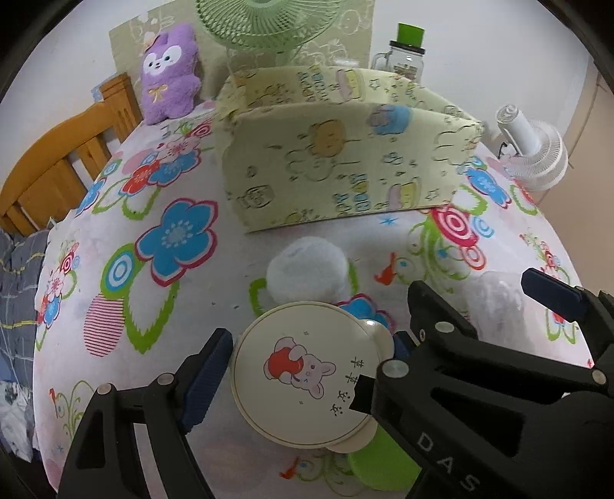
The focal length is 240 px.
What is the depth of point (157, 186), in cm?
22.0
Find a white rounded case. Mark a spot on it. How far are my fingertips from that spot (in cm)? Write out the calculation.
Where the fingertips would meet: at (309, 330), depth ≈ 13.1 cm
White rounded case: at (307, 268), depth ≈ 14.4 cm
Ahead = object depth − fingertip depth = 14.4 − 13.1 = 1.3 cm
Right of the fingertips ≈ -0.1 cm
Down from the fingertips ≈ -3.5 cm
Total distance = √(ahead² + right² + down²) = √(1.3² + (-0.1)² + (-3.5)²) = 3.7 cm
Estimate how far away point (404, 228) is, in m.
0.19
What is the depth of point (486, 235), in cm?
18.8
